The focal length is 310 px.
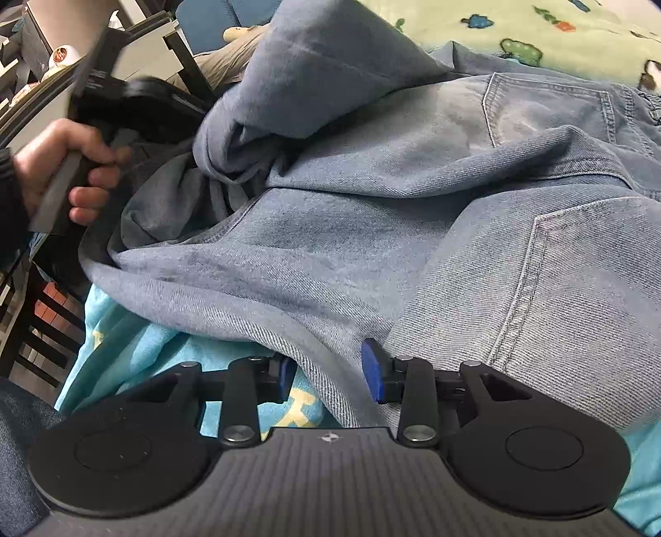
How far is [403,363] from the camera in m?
0.094

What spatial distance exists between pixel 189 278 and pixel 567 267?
0.207m

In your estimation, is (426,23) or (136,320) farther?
(426,23)

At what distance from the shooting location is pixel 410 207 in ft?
0.616

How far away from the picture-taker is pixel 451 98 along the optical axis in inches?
7.81

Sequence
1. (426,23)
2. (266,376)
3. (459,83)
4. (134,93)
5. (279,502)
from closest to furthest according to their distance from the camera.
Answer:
(279,502) < (266,376) < (134,93) < (459,83) < (426,23)

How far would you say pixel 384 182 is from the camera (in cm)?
17.8

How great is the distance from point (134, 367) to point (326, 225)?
0.673 ft

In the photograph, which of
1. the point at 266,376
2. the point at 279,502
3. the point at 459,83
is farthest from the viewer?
the point at 459,83

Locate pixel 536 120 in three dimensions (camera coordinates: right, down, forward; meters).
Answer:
(0.164, -0.119, 0.185)

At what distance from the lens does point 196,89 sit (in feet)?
2.167

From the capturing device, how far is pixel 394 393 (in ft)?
0.288

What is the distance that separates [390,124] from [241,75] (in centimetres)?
83.9

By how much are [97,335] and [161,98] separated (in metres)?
0.257

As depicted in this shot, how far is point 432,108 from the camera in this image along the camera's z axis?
0.645 feet

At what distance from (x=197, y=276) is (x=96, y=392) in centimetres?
19.0

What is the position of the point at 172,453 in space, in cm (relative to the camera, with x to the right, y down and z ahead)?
(-3.0, 3.5, 4.5)

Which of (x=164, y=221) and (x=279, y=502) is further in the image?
(x=164, y=221)

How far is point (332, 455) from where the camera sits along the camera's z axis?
5.0cm

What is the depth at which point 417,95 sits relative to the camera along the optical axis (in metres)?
0.210

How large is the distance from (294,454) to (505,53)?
53.9cm

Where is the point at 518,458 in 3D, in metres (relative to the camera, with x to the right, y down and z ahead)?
(0.036, 0.036, 0.042)

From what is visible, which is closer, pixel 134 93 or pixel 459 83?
pixel 134 93
